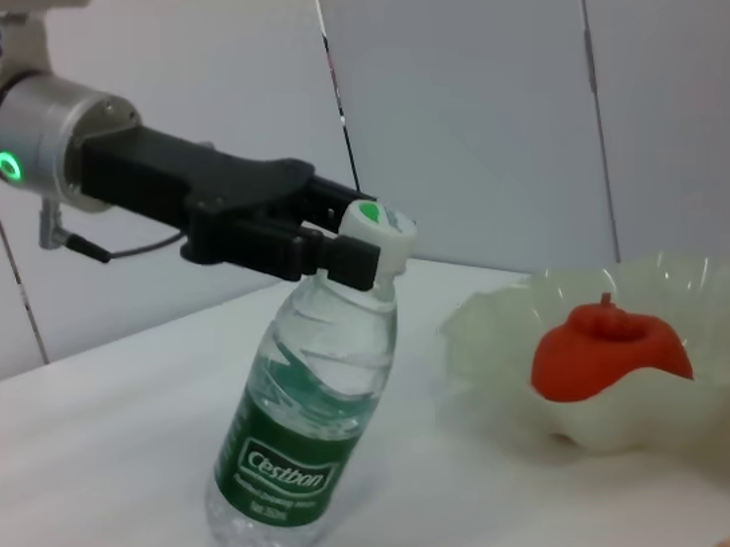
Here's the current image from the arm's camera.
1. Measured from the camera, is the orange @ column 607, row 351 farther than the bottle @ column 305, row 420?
yep
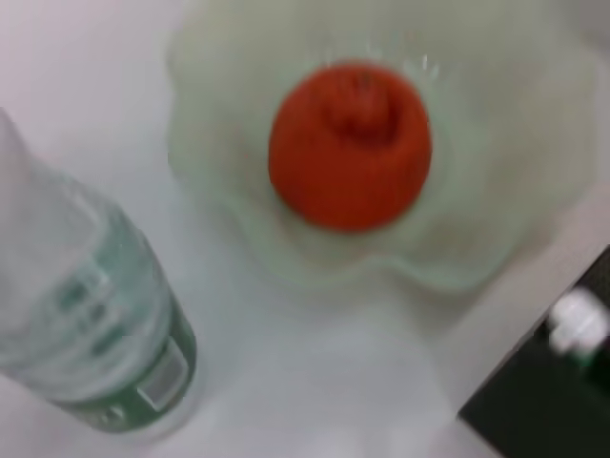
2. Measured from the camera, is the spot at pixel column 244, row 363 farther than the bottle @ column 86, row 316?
yep
